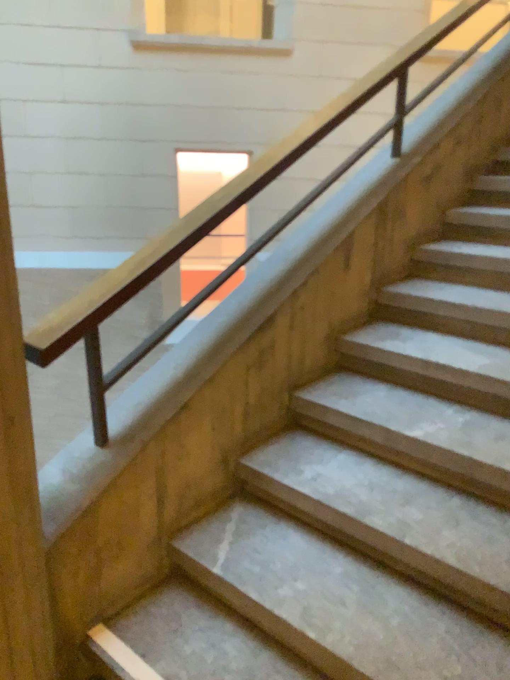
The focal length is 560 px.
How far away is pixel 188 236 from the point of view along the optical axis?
5.61 ft

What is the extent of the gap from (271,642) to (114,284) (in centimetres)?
111

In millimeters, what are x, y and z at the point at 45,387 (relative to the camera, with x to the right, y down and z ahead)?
(-738, 195, 1961)

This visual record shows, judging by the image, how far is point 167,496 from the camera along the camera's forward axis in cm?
176

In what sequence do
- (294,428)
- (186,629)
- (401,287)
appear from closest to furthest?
(186,629) < (294,428) < (401,287)

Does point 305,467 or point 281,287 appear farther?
point 281,287

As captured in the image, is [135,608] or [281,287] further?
[281,287]

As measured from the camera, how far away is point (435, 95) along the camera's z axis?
2926 millimetres

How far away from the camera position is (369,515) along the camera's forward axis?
169 cm

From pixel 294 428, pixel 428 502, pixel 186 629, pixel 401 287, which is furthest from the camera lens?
pixel 401 287

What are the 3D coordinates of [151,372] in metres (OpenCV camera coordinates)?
(-0.35, 0.13, 1.88)

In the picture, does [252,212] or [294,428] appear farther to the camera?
[294,428]

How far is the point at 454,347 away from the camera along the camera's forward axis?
7.19 ft

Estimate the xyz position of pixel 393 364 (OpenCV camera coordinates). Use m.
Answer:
(0.55, 0.12, 2.20)

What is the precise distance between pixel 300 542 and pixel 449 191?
205 cm

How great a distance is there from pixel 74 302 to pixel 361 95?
1.47 metres

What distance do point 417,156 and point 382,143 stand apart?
0.18 metres

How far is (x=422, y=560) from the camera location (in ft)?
5.06

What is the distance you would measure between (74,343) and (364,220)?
1.29 metres

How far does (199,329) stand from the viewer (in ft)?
6.54

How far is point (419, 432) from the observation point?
186 centimetres

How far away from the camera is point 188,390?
1.76 meters

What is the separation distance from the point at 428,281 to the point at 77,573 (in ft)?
6.31
